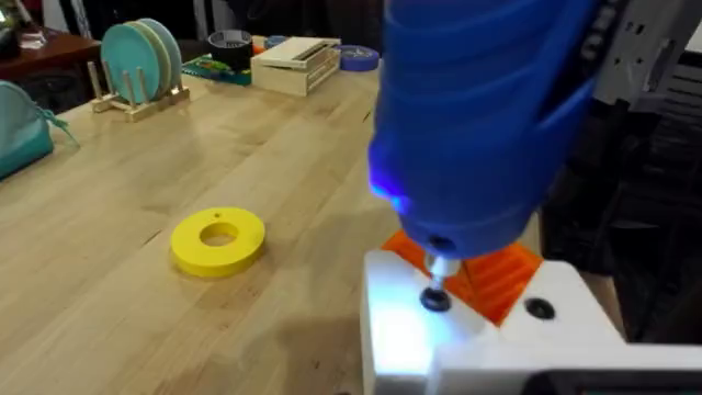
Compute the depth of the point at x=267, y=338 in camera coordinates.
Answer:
Seen from the camera, the point at x=267, y=338 lies at a depth of 12.7 in.
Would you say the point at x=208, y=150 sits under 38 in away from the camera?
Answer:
yep
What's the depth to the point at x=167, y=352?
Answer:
The point at x=167, y=352 appears at a camera distance of 12.1 in.
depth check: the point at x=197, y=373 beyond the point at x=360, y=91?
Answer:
nope
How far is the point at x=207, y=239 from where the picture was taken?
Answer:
The distance between the lens and the point at x=207, y=239 is 15.9 in.
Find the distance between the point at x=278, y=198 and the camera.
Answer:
The depth of the point at x=278, y=198 is 18.8 in.
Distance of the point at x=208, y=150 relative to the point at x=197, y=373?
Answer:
Measured point to point, the point at x=197, y=373 and the point at x=208, y=150 are 13.3 in apart.
